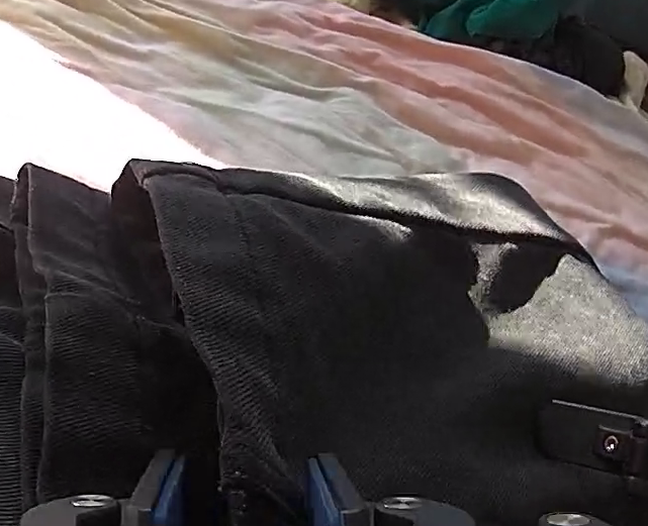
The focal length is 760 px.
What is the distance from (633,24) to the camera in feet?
6.47

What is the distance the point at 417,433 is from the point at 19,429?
10.2 centimetres

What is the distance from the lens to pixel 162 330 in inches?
7.14

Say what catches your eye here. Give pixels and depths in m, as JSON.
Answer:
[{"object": "pastel bedspread", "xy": [240, 61], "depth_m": 0.552}]

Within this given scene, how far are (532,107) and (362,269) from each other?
0.58m

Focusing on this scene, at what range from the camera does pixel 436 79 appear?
690mm

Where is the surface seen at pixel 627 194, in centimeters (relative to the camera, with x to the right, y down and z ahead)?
(30.1, -6.9, 70.6)

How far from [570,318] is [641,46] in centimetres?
200.9

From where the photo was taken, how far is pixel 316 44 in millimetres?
639

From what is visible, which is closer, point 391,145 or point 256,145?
point 256,145

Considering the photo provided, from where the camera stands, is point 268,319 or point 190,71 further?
point 190,71

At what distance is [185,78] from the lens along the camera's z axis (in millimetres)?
492

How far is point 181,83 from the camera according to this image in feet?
1.60

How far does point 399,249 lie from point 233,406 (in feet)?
0.38

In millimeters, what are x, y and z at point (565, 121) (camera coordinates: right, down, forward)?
(261, -152, 777)

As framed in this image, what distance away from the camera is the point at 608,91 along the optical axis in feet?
5.10

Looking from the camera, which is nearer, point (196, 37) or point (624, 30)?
point (196, 37)

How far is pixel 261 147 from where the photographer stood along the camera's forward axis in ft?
1.49
